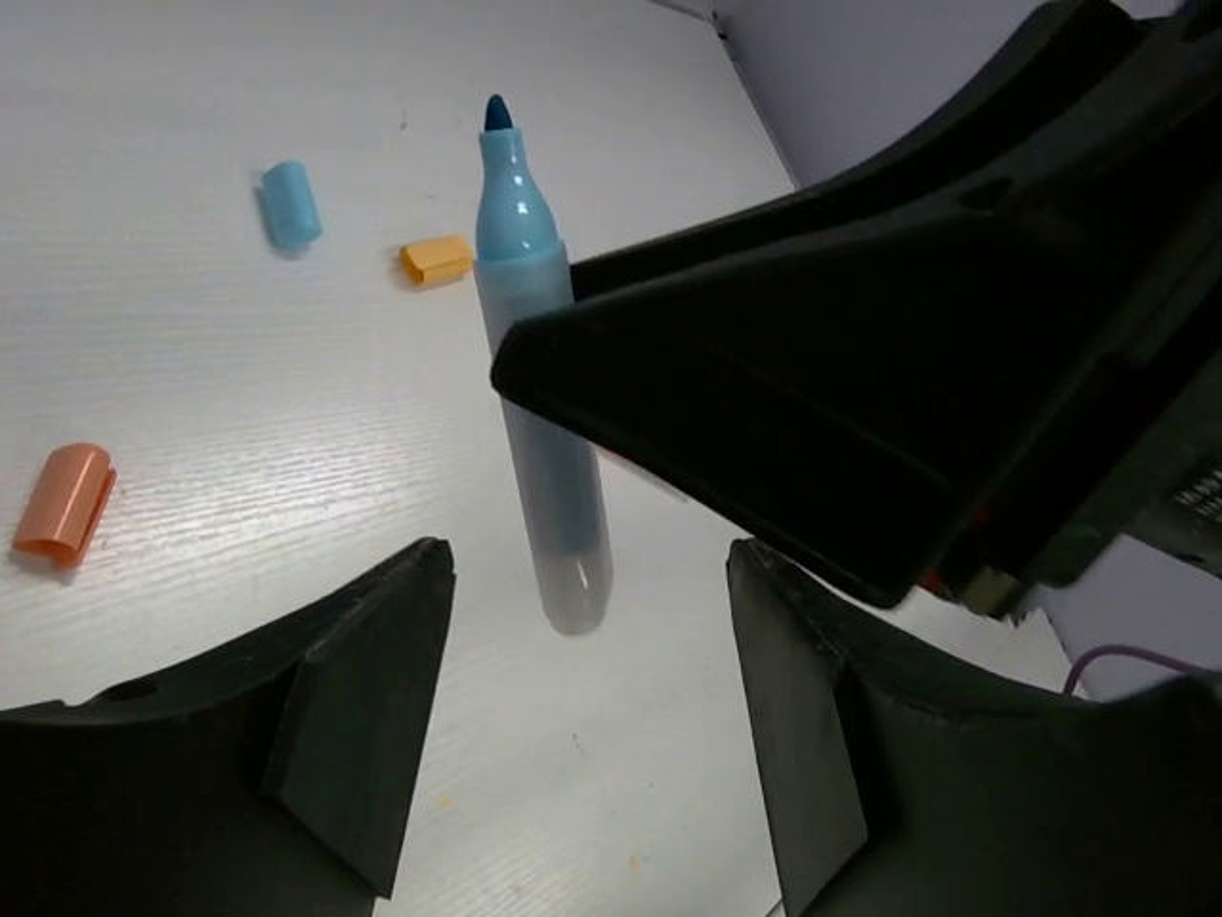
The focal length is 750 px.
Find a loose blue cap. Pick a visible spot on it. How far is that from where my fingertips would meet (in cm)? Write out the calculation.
Where the fingertips would meet: at (587, 551), depth ≈ 14.9 cm
Loose blue cap: at (289, 201), depth ≈ 37.0 cm
Forward = object depth - fingertip depth = 37.0 - 14.9 = 22.1 cm
Right of the fingertips ≈ -15.7 cm
Down from the fingertips ≈ -15.0 cm
Distance = √(forward² + right² + down²) = √(22.1² + (-15.7)² + (-15.0)²) = 31.0 cm
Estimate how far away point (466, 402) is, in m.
0.408
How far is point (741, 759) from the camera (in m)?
0.433
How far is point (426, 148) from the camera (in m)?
0.463
